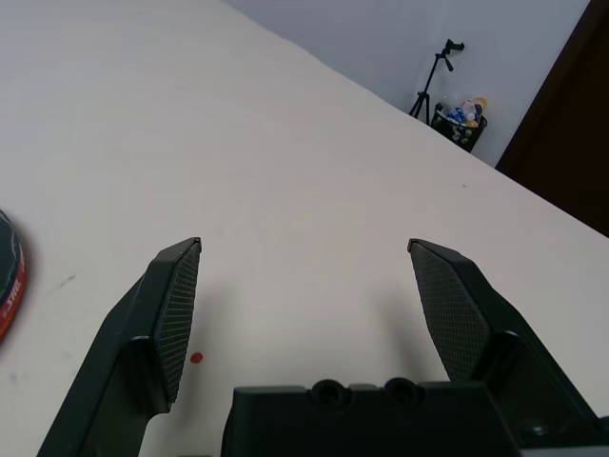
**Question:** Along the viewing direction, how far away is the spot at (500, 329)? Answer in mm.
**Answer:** 85 mm

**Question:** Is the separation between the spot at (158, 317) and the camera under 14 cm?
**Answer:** yes

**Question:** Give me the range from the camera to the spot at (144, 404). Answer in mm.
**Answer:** 84 mm

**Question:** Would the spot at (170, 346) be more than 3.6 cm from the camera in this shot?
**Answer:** yes

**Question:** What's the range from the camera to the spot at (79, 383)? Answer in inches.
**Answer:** 2.7 in

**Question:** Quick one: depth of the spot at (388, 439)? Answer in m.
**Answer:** 0.058 m

